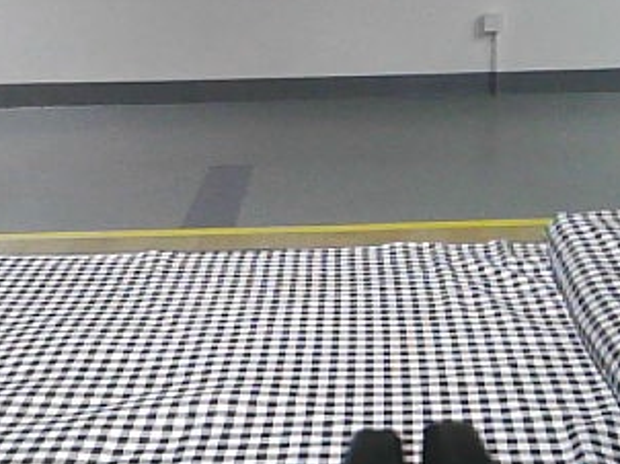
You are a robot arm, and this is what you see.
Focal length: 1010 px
### The point at [253, 152] and the point at [89, 389]: distance in metres?
2.85 m.

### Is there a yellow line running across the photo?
Yes, a yellow line runs across the photo.

### Check whether the point at [89, 389] lies at a greater depth than the point at [253, 152]. Yes or no?
No.

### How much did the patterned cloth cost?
Can't tell from the photo

### Which is more close to camera, the point at [101, 403] or the point at [1, 278]?
The point at [101, 403].

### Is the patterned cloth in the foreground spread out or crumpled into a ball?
Spread out, with slight wrinkles

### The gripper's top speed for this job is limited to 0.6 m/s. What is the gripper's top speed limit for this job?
The gripper's top speed is limited to 0.6 m/s.

